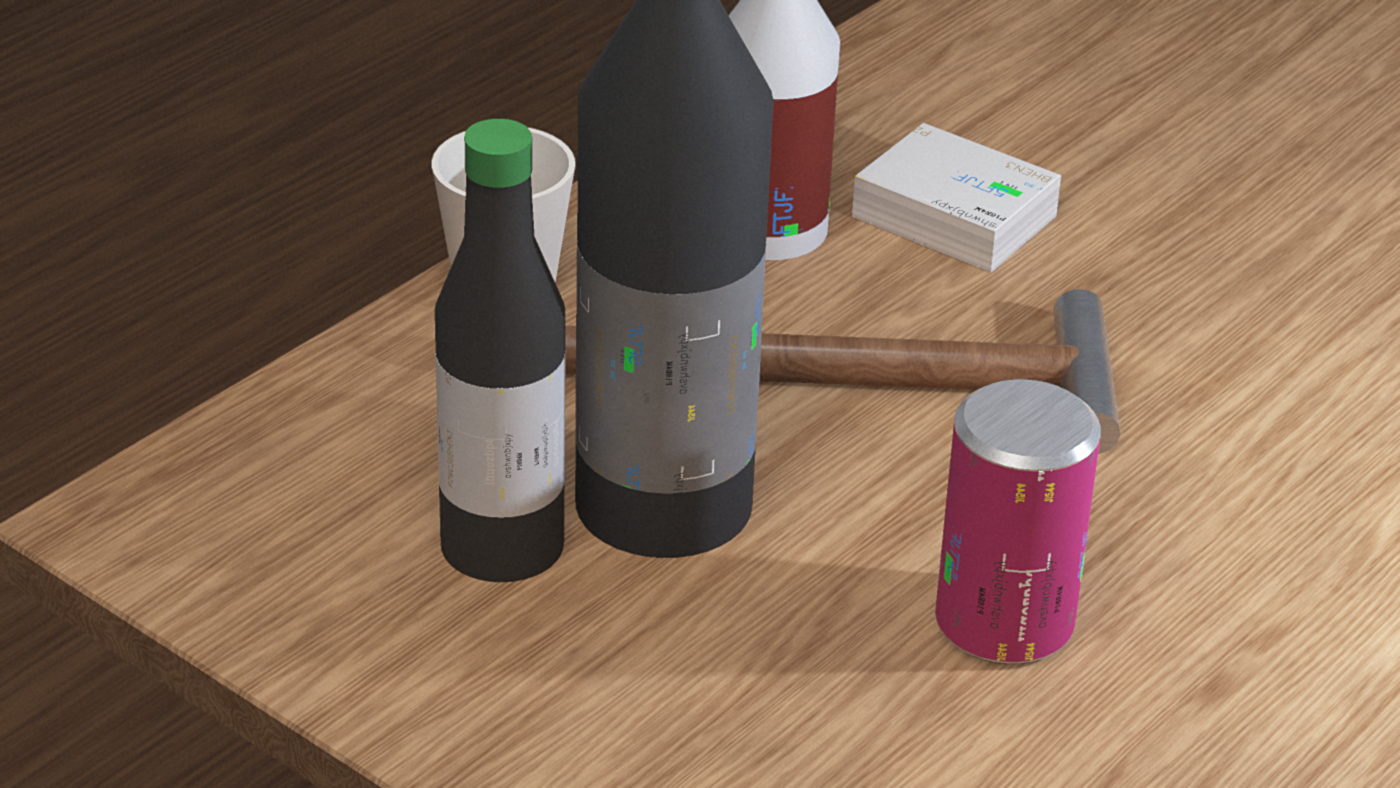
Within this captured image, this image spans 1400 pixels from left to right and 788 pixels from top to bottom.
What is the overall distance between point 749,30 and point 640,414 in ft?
0.929

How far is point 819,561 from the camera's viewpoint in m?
1.493

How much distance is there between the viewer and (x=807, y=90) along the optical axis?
64.63 inches

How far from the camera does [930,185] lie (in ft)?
5.626

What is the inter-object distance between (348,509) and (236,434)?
0.085m

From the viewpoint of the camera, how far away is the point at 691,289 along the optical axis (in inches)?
55.06

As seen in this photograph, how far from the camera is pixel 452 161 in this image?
1640mm

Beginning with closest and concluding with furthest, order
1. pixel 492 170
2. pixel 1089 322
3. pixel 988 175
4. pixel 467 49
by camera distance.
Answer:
pixel 492 170
pixel 1089 322
pixel 988 175
pixel 467 49

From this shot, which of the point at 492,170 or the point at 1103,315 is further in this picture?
the point at 1103,315

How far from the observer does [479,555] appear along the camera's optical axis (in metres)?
1.464

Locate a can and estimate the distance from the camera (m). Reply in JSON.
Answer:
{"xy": [1016, 520], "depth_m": 1.381}

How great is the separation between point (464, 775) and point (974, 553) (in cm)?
25.1

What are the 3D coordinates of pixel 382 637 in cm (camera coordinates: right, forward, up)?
(-14.8, 143.8, -11.4)

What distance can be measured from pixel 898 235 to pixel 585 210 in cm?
36.1

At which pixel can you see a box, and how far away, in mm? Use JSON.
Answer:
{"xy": [956, 197], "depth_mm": 1706}

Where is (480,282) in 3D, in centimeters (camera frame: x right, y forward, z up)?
(-9.8, 138.3, 5.0)

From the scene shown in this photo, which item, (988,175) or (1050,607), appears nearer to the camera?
(1050,607)

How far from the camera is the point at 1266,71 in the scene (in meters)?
1.884

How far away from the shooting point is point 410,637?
4.720 feet
